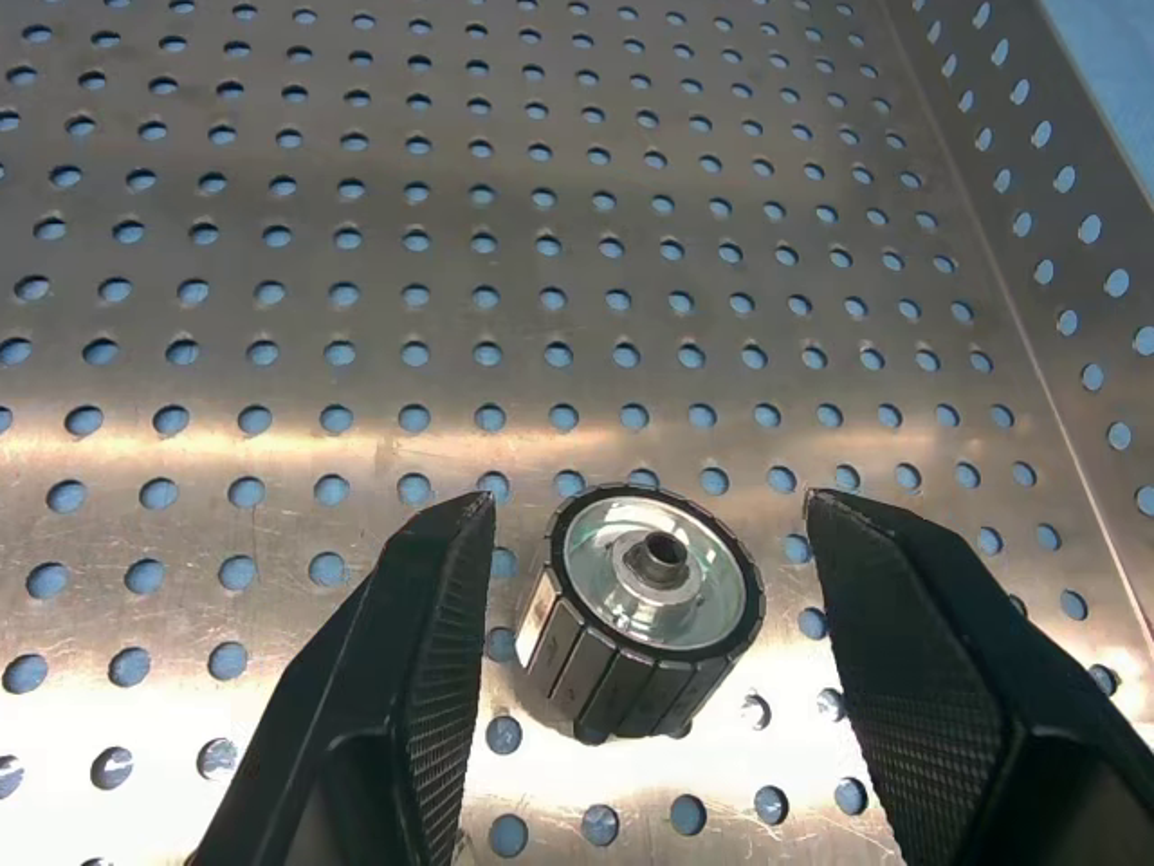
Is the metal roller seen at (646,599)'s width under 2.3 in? yep
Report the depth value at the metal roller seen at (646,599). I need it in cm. Maybe 13 cm.
